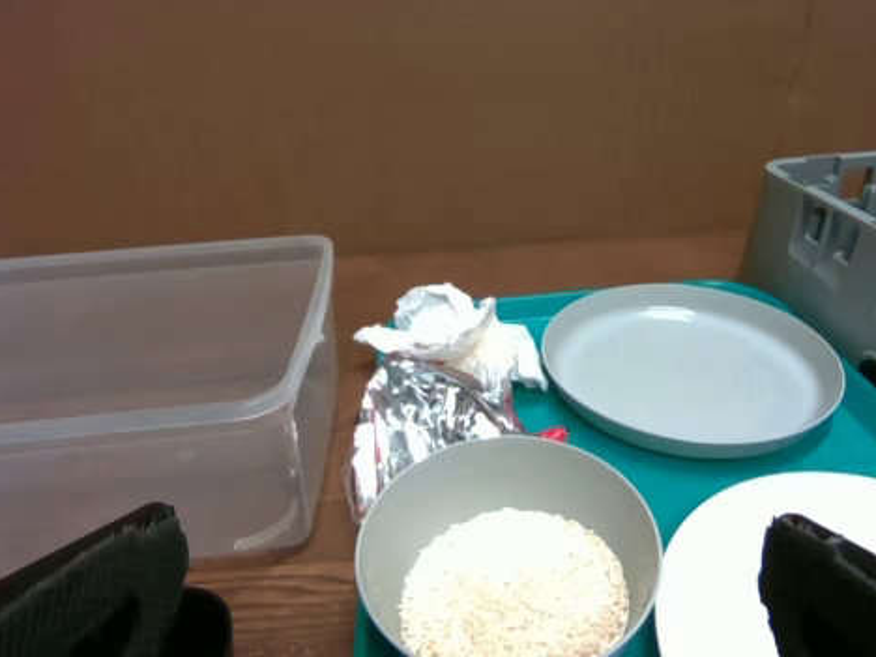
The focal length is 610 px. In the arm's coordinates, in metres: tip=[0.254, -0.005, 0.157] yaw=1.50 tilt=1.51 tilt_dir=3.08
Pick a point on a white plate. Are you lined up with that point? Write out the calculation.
White plate: pixel (691, 369)
Where the gripper would land if lowered vertically: below the picture
Gap right in the picture: about 0.140 m
Gap up in the picture: about 0.280 m
Picture right, in the arm's axes = (cos(yaw), sin(yaw)) = (cos(1.50), sin(1.50)) = (0.071, 0.997)
Picture up, in the arm's axes = (-sin(yaw), cos(yaw)) = (-0.997, 0.071)
Move = gap right * picture right + gap up * picture up = 0.140 * (0.071, 0.997) + 0.280 * (-0.997, 0.071) = (-0.269, 0.159) m
Goal = tip + move = (0.254, -0.005) + (-0.269, 0.159) = (-0.015, 0.154) m
Distance to move = sqrt((-0.269)^2 + 0.159^2) = 0.312 m
Lined up (within 0.02 m)? 0.312 >= 0.02, so no
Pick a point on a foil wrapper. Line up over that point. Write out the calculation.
Foil wrapper: pixel (429, 410)
Where the gripper would land if lowered vertically: below the picture
Gap right in the picture: about -0.030 m
Gap up in the picture: about 0.192 m
Picture right, in the arm's axes = (cos(yaw), sin(yaw)) = (cos(1.50), sin(1.50)) = (0.071, 0.997)
Picture up, in the arm's axes = (-sin(yaw), cos(yaw)) = (-0.997, 0.071)
Move = gap right * picture right + gap up * picture up = -0.030 * (0.071, 0.997) + 0.192 * (-0.997, 0.071) = (-0.194, -0.016) m
Goal = tip + move = (0.254, -0.005) + (-0.194, -0.016) = (0.060, -0.021) m
Distance to move = sqrt((-0.194)^2 + (-0.016)^2) = 0.195 m
Already lined up (within 0.02 m)? 0.195 >= 0.02, so no
